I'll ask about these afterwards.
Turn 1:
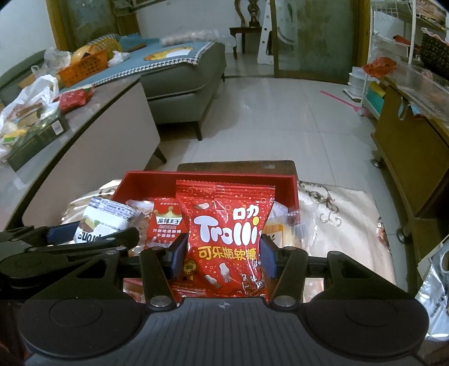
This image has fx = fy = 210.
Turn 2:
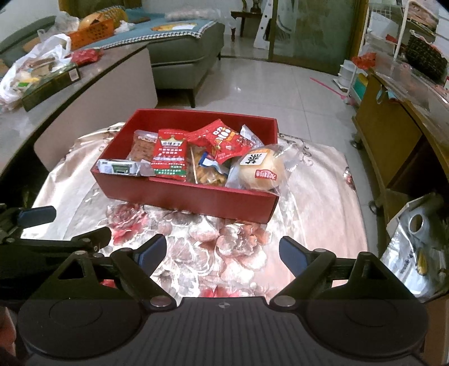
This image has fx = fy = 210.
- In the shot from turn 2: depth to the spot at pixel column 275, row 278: 26.0 centimetres.
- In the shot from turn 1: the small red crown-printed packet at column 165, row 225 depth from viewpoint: 28.7 centimetres.
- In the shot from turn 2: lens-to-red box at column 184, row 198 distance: 28.7 centimetres.
